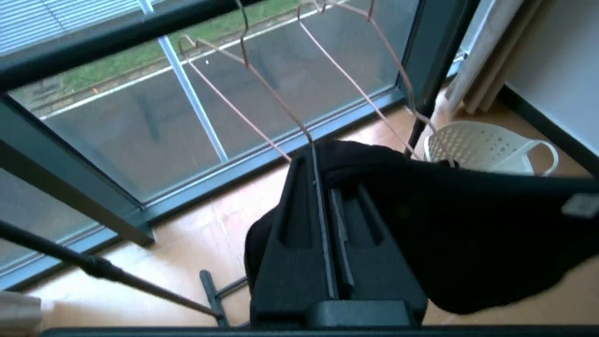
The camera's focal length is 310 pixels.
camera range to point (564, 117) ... 131 centimeters.
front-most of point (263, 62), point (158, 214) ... Point (263, 62).
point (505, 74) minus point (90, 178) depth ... 34 centimeters.
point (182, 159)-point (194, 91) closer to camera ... Point (194, 91).
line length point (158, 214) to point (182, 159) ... 28 centimeters.
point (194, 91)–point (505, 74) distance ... 138 centimeters.
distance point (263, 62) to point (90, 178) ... 74 centimeters.
